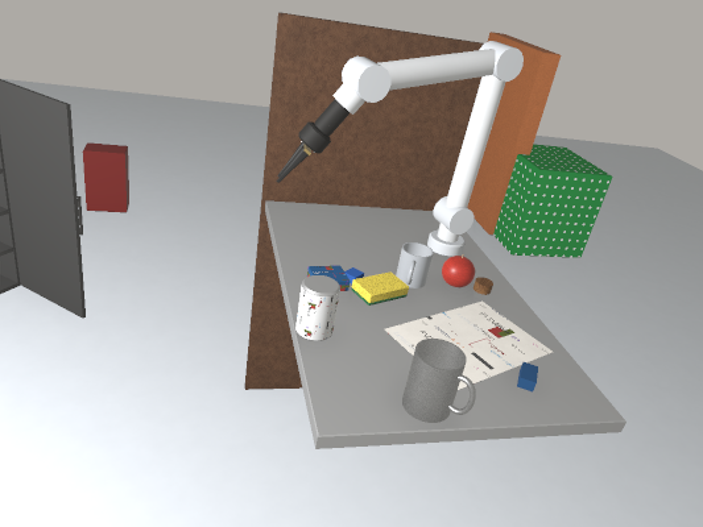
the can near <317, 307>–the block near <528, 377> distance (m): 0.418
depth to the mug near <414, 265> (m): 1.317
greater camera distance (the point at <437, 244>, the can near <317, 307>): point at <437, 244>
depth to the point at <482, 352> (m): 1.179
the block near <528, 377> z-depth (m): 1.090
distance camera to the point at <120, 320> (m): 2.240
